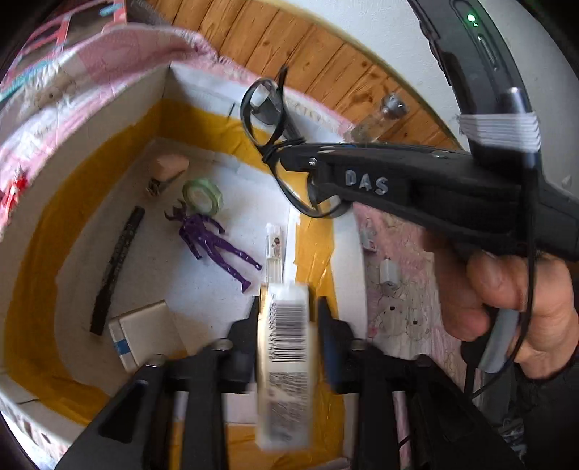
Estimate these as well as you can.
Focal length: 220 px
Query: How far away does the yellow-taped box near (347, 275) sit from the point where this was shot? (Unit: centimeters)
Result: Approximately 16.4 cm
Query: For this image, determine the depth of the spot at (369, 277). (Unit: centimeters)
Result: Approximately 33.7 cm
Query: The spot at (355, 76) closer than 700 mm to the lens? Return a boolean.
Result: True
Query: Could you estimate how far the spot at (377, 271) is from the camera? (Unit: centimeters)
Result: Approximately 35.6 cm
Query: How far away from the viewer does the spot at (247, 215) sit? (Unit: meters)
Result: Approximately 0.268 m
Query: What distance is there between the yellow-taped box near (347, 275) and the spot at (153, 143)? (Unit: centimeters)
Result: Approximately 27.5 cm
